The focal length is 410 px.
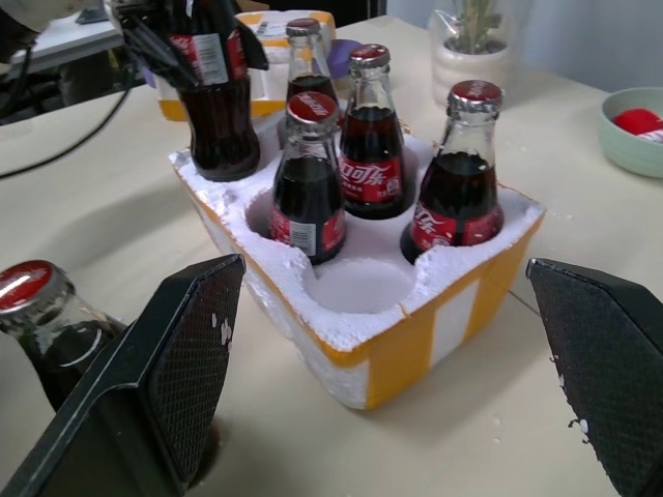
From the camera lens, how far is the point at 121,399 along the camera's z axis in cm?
5.7

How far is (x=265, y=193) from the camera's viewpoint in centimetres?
31.1

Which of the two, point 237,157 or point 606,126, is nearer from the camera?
point 237,157

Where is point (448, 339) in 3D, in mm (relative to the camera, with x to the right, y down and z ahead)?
(82, 61, 274)

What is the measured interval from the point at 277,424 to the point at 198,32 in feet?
0.877

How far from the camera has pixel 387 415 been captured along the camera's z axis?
283mm

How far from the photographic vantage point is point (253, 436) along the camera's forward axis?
280 mm

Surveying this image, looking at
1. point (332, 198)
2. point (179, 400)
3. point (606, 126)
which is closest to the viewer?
point (179, 400)

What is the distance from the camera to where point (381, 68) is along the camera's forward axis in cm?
25.9

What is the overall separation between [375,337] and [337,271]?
8.6 centimetres

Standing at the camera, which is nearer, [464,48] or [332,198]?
[332,198]

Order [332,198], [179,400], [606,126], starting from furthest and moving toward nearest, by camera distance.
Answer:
[606,126]
[332,198]
[179,400]

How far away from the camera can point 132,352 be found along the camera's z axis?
0.201 feet

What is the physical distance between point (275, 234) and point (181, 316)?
212 mm

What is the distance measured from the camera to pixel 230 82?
283mm

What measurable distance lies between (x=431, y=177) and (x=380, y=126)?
0.059 meters

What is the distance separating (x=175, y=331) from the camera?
0.065 metres

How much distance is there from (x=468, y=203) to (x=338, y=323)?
0.102m

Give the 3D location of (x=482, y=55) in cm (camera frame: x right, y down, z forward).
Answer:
(20.4, -25.3, 52.8)

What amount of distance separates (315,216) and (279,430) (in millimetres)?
150

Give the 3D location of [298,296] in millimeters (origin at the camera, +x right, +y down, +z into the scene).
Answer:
(-15, 27, 228)

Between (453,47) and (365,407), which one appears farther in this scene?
(453,47)

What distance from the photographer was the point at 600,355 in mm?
73
